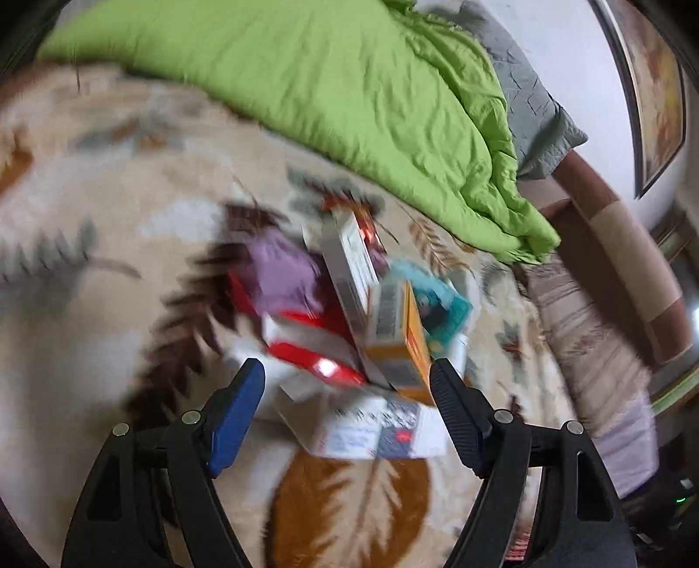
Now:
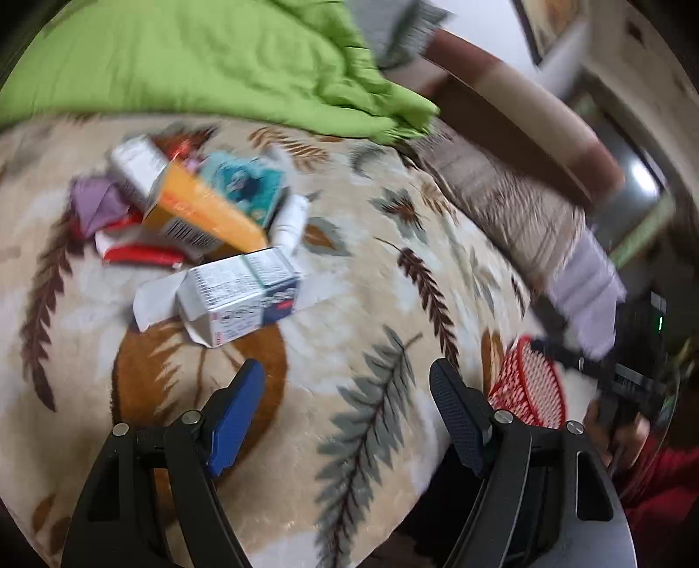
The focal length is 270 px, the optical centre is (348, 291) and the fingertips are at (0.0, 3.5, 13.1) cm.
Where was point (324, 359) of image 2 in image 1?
[453, 502]
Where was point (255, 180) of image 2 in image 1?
[444, 311]
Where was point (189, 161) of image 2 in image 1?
[371, 249]
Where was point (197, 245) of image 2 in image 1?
[403, 383]
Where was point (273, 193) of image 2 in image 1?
[455, 329]
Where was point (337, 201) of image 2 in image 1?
[479, 335]
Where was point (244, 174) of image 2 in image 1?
[435, 301]
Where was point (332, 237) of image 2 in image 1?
[472, 379]
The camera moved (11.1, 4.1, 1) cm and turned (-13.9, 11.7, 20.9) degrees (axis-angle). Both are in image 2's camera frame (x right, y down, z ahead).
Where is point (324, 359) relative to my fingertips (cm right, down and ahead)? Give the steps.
In image 1: (453, 502)
Lens distortion: too large to triangulate
Depth by eye ≈ 19.2 cm
Right of the camera ≈ -1.8 cm
Down from the camera ≈ 5.0 cm
From the fingertips = (right, down, depth) − fingertips = (-1.8, 5.0, 19.2) − (0.0, 3.5, 13.1) = (-1.8, 1.5, 6.1) cm
Is that point where the fingertips would close? no
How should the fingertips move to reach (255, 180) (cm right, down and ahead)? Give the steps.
In image 1: (444, 311)
Lens distortion: too large to triangulate
Depth by eye ≈ 20.9 cm
Right of the camera ≈ -8.1 cm
Down from the camera ≈ -9.6 cm
From the fingertips = (right, down, depth) − fingertips = (-8.1, -9.6, 20.9) − (0.0, 3.5, 13.1) = (-8.1, -13.1, 7.8) cm
Is that point where the fingertips would close? no
